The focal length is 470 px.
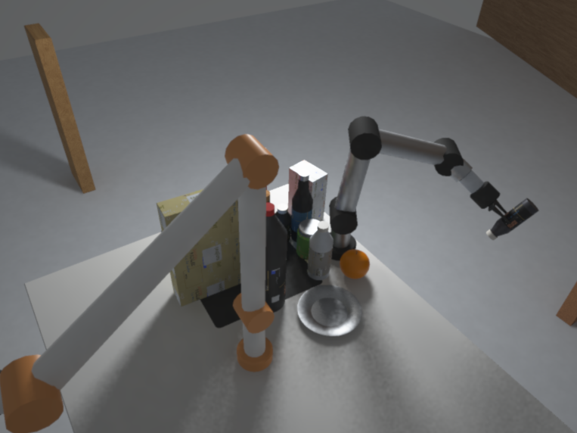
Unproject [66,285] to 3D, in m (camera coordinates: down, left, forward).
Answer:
(0.184, 0.590, 1.247)

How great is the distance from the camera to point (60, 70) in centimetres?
252.8

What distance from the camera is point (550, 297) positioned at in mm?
2439

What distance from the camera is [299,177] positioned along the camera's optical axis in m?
1.272

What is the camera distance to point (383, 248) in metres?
2.690

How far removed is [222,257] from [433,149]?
613mm

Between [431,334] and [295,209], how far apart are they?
484 millimetres

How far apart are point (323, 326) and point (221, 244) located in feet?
1.054

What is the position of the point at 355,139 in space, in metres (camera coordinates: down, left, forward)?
(-0.178, -0.156, 1.098)

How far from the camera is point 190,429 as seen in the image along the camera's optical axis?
0.961 meters

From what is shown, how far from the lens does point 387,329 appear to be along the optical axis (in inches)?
45.91

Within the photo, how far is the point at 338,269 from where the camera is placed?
1.319m

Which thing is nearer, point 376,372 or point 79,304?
point 376,372

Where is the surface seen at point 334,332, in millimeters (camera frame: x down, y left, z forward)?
(281, -112, 1140)

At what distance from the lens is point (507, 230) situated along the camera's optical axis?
4.194 feet

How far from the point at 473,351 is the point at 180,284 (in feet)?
2.371

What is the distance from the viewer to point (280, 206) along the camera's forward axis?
1340 mm

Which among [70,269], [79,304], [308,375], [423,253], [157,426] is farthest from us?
[423,253]

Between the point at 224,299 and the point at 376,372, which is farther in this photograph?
the point at 224,299

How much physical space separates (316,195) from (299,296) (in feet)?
1.039

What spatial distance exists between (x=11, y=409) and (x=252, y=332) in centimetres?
49.5

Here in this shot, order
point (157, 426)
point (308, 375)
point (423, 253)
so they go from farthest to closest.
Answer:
point (423, 253) → point (308, 375) → point (157, 426)
